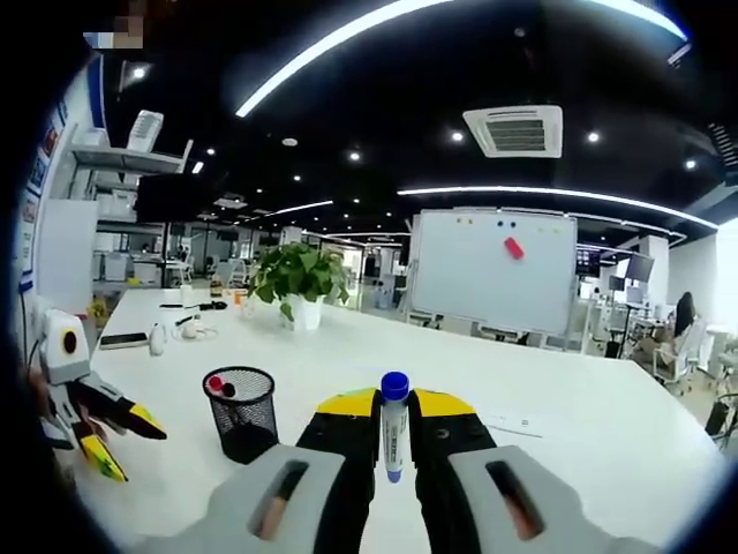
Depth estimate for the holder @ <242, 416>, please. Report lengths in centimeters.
19.2
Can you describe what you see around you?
I'm looking across a white table in an open office, with a marker held upright in my gripper and a black mesh pen cup to its left. A leafy plant in a white pot, a phone and some small items sit on the table, and another gripper is at the left edge. Behind the table are a whiteboard, desks and shelves under a dark ceiling with bright strip lights.
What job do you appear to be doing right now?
I seem to be moving a marker, probably to put it in the mesh pen cup.
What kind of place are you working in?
I'm at a white table in a large open-plan office.
